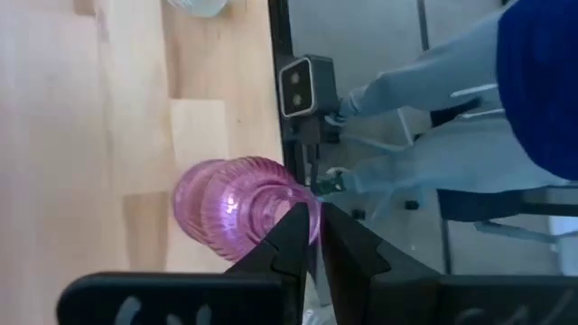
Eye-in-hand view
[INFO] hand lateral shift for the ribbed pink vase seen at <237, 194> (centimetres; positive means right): -3.8
